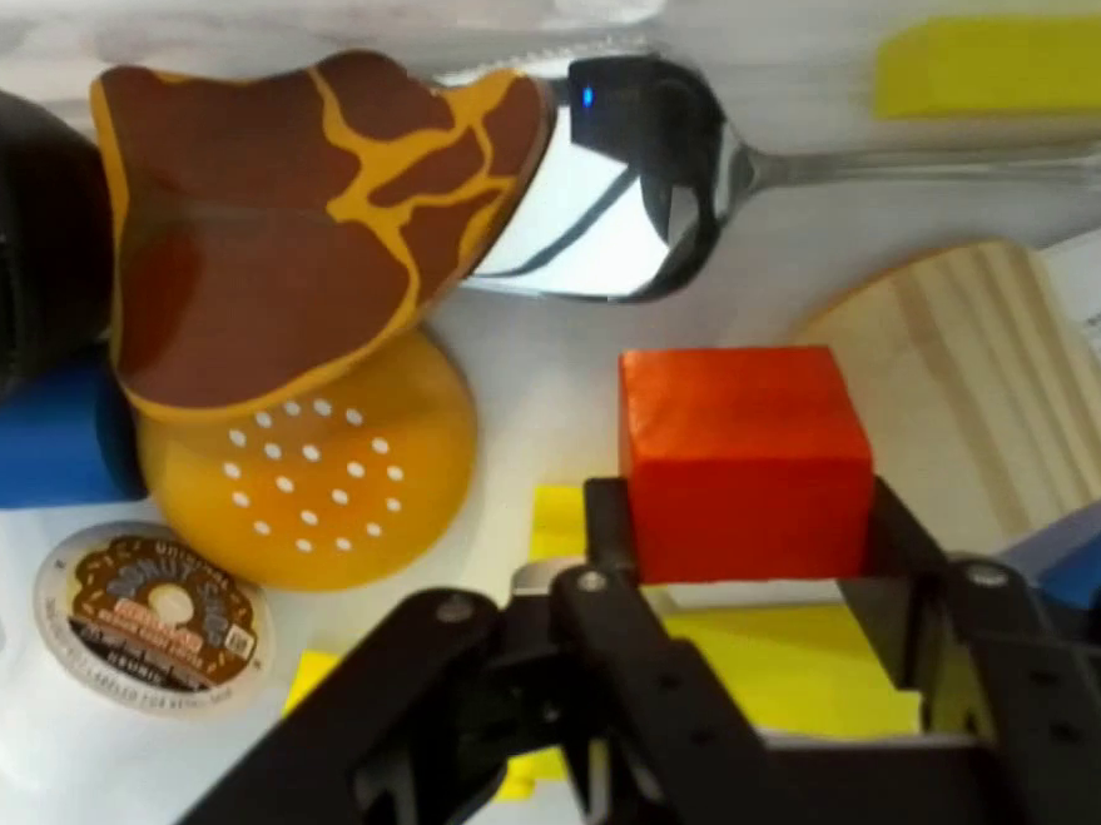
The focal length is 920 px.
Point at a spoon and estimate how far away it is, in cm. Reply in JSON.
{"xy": [1017, 168], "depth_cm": 18.7}
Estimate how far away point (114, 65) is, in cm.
17.7
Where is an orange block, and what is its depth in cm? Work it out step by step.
Position in the image: (748, 468)
Edge pixels: (623, 468), (873, 461)
Apparent size = √((873 − 623)² + (468 − 461)²) = 250 px
True size ≈ 4.1 cm
Distance from the camera = focal length × true size ÷ apparent size = 920 × 4.1 ÷ 250 = 15.1 cm
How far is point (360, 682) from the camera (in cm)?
10.4
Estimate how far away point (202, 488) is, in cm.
19.4
